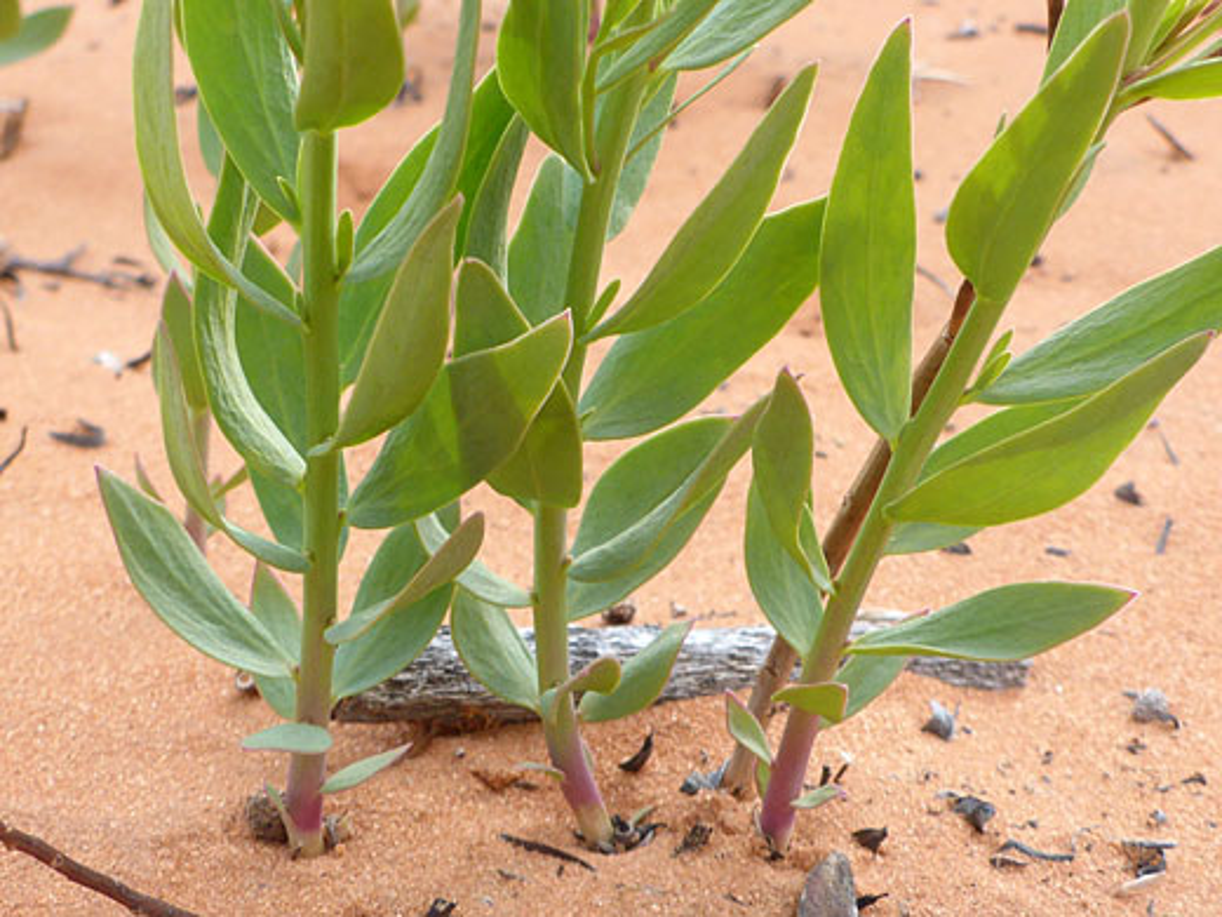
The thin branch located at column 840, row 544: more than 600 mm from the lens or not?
No
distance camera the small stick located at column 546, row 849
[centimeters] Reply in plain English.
The estimated depth of the small stick located at column 546, row 849 from the camera is 29.6 cm.
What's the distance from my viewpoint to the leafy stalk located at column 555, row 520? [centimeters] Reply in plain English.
The leafy stalk located at column 555, row 520 appears at a camera distance of 27.4 cm.
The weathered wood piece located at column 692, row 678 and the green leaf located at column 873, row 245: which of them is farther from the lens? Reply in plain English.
Looking at the weathered wood piece located at column 692, row 678 and the green leaf located at column 873, row 245, the one further back is the weathered wood piece.
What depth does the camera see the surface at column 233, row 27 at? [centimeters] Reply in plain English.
The distance between the lens and the surface at column 233, row 27 is 24.8 cm.
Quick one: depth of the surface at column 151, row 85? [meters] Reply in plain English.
The surface at column 151, row 85 sits 0.234 m from the camera.
